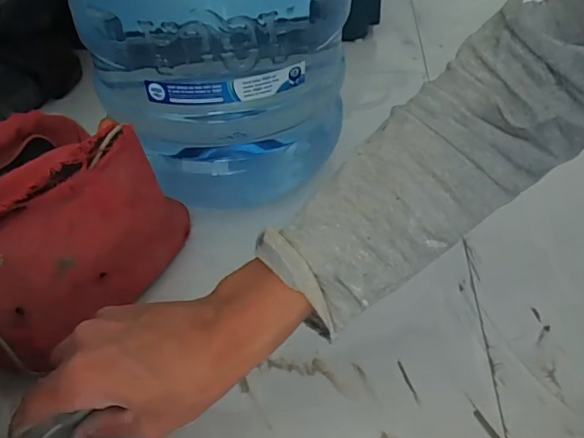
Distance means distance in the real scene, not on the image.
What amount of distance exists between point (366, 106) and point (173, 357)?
792 millimetres

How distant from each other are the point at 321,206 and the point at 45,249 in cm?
21.3

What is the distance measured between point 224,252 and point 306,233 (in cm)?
20.1

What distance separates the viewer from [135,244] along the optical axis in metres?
0.395

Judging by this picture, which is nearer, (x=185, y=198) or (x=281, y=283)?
(x=281, y=283)

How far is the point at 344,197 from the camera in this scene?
28.9 cm

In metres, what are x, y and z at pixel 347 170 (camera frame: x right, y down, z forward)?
(0.034, -0.030, 0.302)

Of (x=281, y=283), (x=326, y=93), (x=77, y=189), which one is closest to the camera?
(x=281, y=283)

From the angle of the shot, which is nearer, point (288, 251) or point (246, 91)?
point (288, 251)

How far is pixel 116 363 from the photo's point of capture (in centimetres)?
24.9

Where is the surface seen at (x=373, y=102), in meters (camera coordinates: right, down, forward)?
(0.161, -0.232, 0.960)

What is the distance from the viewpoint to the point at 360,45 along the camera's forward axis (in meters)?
0.824

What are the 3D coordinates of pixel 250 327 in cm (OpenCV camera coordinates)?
(-2.4, 6.1, 26.7)

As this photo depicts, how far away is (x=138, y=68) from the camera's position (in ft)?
1.257

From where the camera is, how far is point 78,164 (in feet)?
1.171

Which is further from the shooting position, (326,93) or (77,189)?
(326,93)

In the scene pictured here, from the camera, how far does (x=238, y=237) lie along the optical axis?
480 mm

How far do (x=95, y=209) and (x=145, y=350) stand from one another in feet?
0.506

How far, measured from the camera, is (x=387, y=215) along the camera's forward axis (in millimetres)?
281

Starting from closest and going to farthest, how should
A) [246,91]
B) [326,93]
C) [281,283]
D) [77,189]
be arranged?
[281,283] → [77,189] → [246,91] → [326,93]

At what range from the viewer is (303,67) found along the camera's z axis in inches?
16.17

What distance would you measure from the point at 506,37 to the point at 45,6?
582 millimetres

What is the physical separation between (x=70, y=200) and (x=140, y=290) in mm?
104
